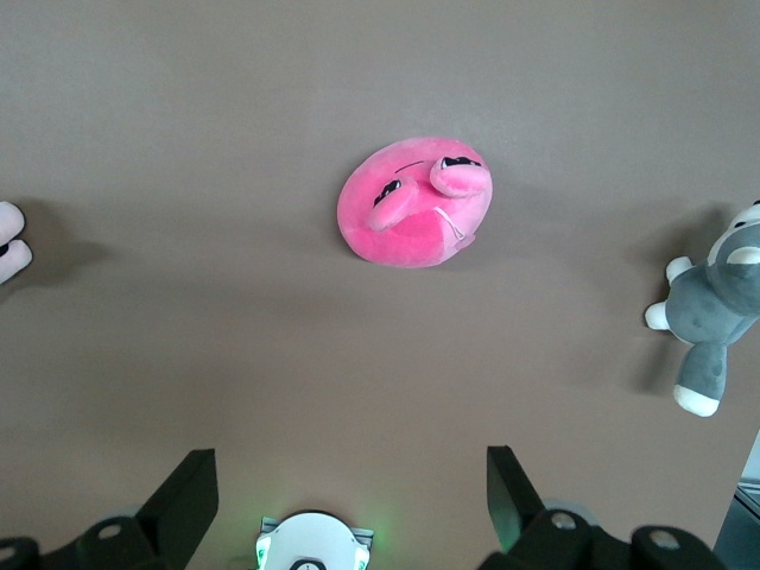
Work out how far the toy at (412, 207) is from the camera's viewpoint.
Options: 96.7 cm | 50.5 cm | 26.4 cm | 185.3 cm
50.5 cm
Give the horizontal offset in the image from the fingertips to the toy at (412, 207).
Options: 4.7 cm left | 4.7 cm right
4.7 cm right
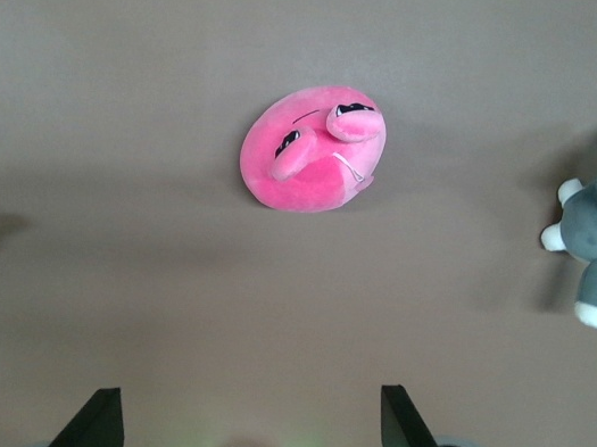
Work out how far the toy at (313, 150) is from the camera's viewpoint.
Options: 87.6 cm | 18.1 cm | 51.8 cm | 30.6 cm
51.8 cm
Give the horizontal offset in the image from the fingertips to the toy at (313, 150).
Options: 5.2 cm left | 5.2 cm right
5.2 cm right
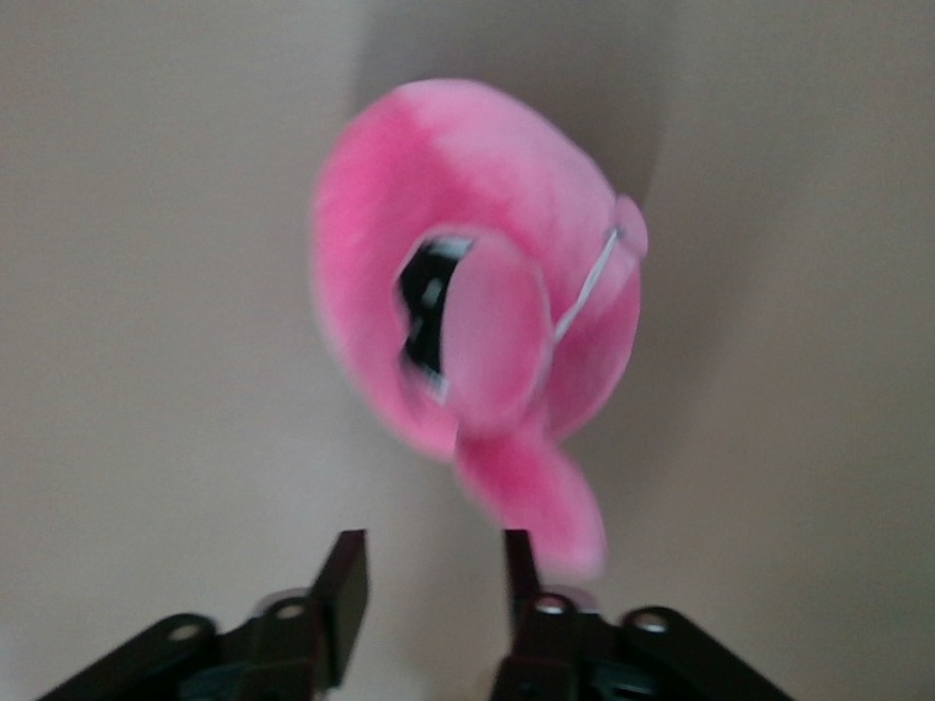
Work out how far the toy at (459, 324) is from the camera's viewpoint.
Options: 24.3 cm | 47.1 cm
24.3 cm
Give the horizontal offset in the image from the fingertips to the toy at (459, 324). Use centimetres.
0.7 cm right
